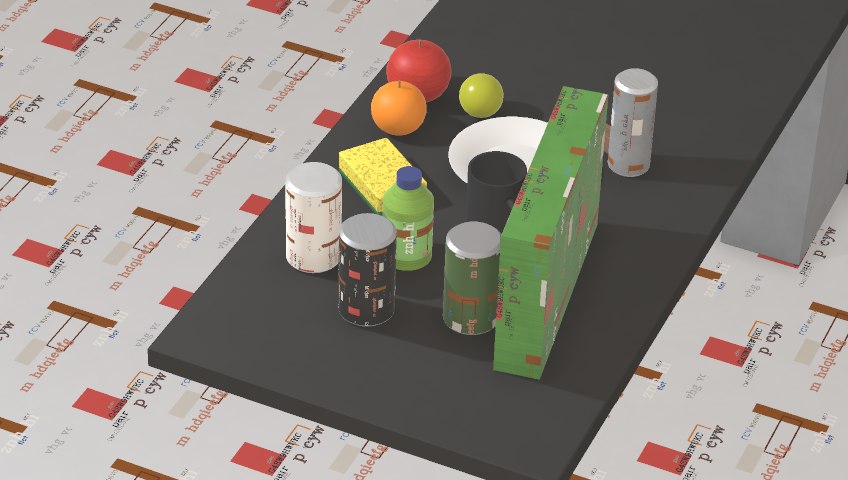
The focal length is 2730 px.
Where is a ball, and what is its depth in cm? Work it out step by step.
Position in the image: (481, 95)
Opposite edges: (466, 111), (496, 80)
Size in pixels = √((496 - 466)² + (111 - 80)²) = 43 px
True size ≈ 5.5 cm
Distance = focal length · true size / size in pixels = 2730 · 5.5 / 43 = 349.2 cm
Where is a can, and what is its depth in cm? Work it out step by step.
Position in the image: (632, 122)
Opposite edges: (627, 176), (637, 69)
Size in pixels = √((637 - 627)² + (176 - 69)²) = 107 px
True size ≈ 14.0 cm
Distance = focal length · true size / size in pixels = 2730 · 14.0 / 107 = 357.2 cm
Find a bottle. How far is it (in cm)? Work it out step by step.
Position in the image: (410, 218)
Opposite edges: (387, 218), (432, 218)
Size in pixels = 432 - 387 = 45 px
True size ≈ 5.3 cm
Distance = focal length · true size / size in pixels = 2730 · 5.3 / 45 = 321.5 cm
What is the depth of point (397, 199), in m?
3.209
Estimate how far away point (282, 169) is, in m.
4.878
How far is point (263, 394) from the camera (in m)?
3.099
